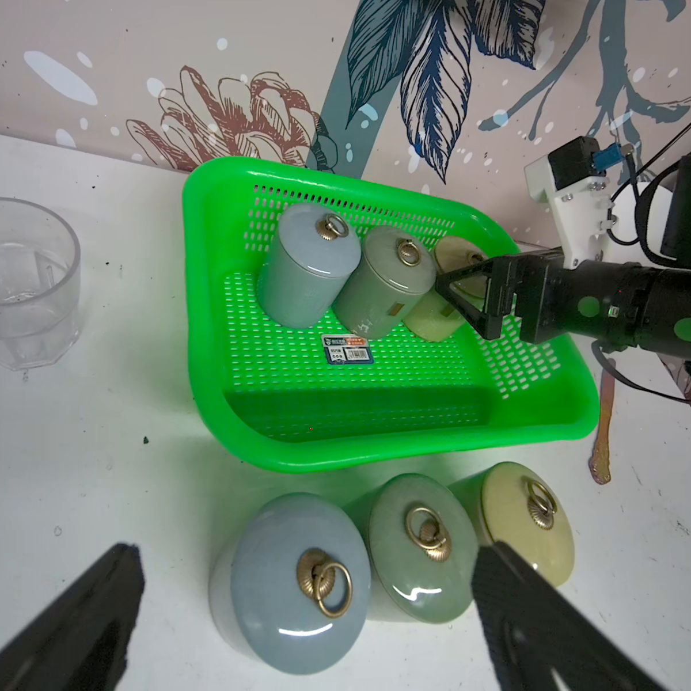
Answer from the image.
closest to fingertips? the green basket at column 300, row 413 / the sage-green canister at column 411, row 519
The sage-green canister.
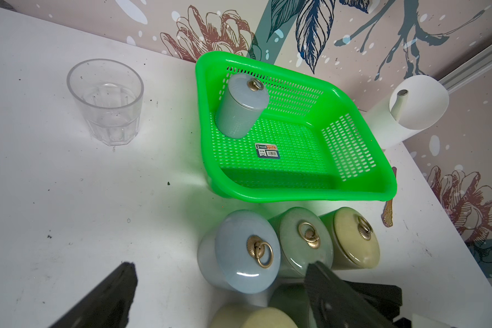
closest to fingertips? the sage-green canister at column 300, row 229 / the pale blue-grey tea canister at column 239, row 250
The pale blue-grey tea canister.
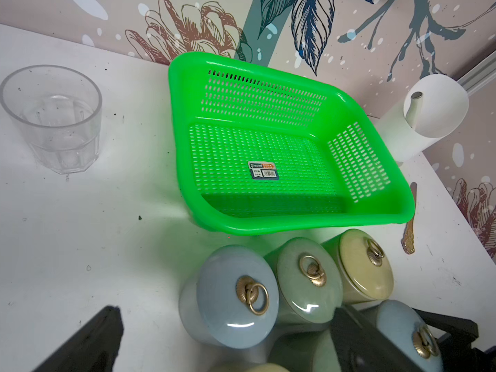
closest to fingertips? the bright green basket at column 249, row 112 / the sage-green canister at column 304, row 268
The sage-green canister.
